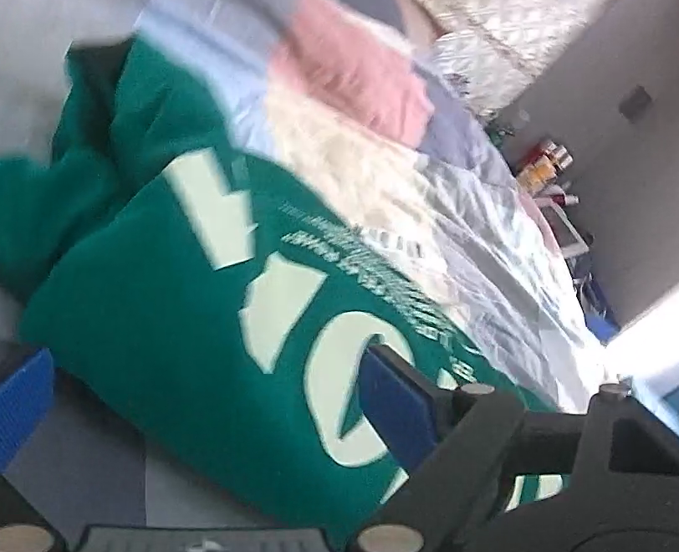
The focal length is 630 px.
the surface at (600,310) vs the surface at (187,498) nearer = The surface at (187,498).
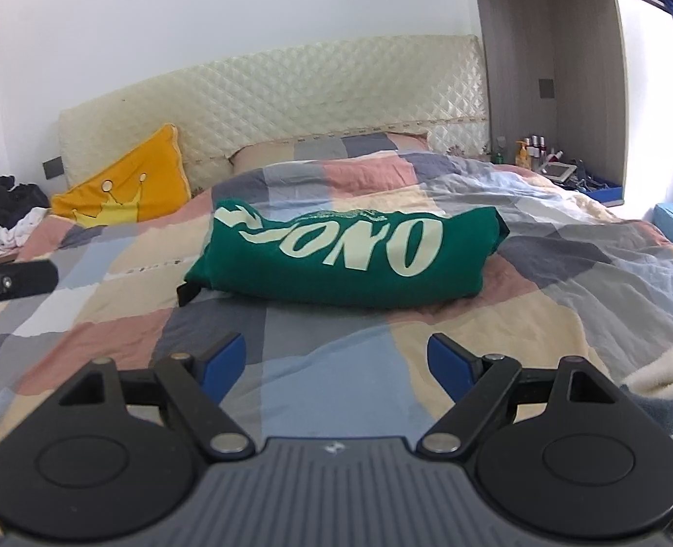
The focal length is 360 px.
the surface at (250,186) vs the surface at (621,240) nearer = The surface at (621,240).
